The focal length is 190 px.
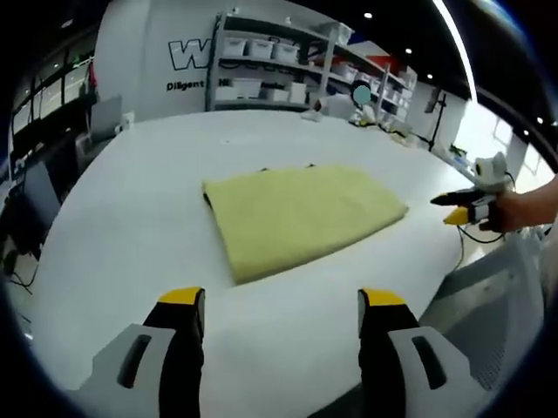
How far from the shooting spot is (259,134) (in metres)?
0.604

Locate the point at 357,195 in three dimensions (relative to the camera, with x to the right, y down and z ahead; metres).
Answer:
(0.155, -0.027, 0.363)

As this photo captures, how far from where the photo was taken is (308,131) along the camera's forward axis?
2.473ft

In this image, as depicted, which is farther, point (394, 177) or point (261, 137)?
point (261, 137)

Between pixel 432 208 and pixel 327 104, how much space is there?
63.00 inches

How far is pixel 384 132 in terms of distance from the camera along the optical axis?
4.386 feet

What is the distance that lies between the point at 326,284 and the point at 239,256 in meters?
0.106

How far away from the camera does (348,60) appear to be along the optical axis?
2.443 meters

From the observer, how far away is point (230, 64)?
6.402 ft

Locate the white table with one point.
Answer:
(113, 226)

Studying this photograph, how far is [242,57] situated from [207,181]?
2.076 meters

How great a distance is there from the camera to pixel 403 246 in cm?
26.0

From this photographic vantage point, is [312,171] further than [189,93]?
No

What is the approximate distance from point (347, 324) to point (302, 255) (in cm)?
10.1

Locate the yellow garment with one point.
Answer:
(301, 216)

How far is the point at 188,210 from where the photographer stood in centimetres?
25.7

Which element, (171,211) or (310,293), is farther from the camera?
(171,211)

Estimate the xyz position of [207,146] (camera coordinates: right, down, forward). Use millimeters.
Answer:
(-206, -171, 461)

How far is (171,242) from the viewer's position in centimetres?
20.5
